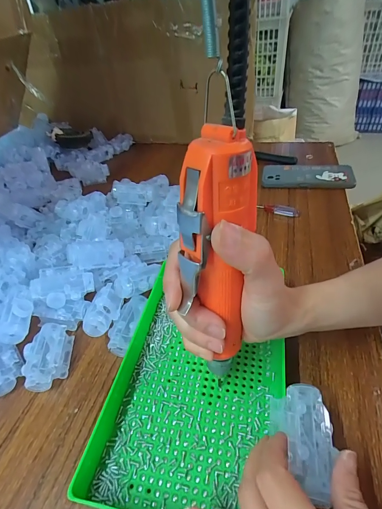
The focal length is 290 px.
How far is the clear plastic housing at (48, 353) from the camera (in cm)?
31.5
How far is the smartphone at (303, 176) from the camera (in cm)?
55.9
